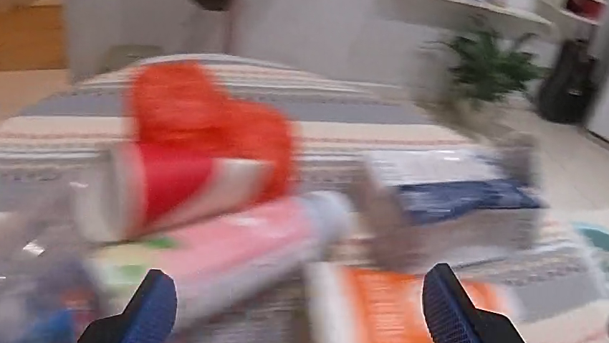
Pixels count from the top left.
**To group a napkin with the red paper cup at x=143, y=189, which side of the photo, left or right, should it be placed on?**
left

**Should the operator aim the camera further left or right to frame the red paper cup in the middle?**
left

